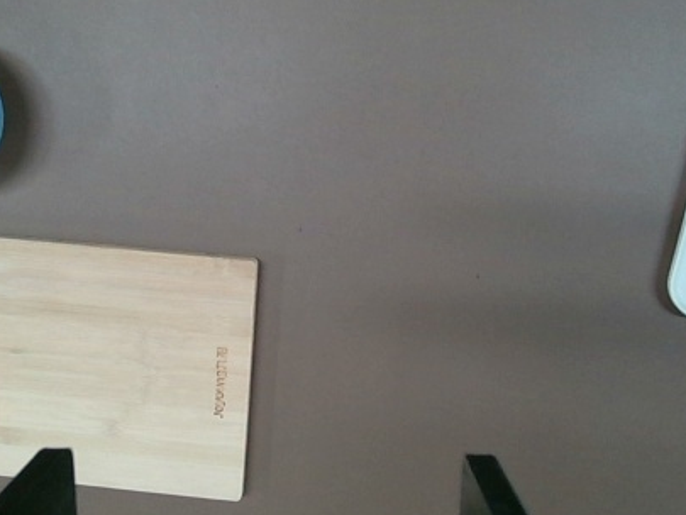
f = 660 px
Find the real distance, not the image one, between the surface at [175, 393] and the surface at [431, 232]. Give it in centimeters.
28.1
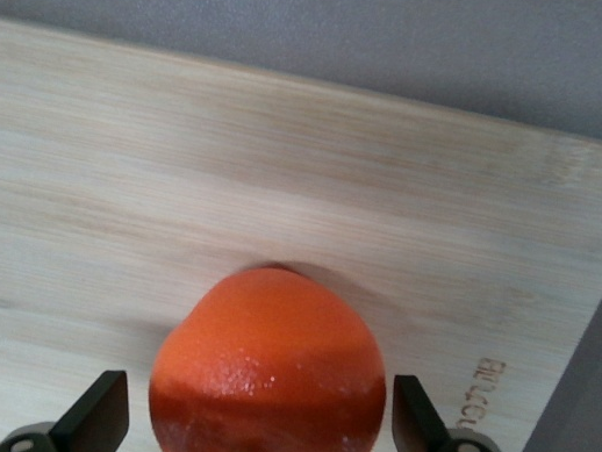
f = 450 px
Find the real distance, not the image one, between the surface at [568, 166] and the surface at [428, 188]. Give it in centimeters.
4.4
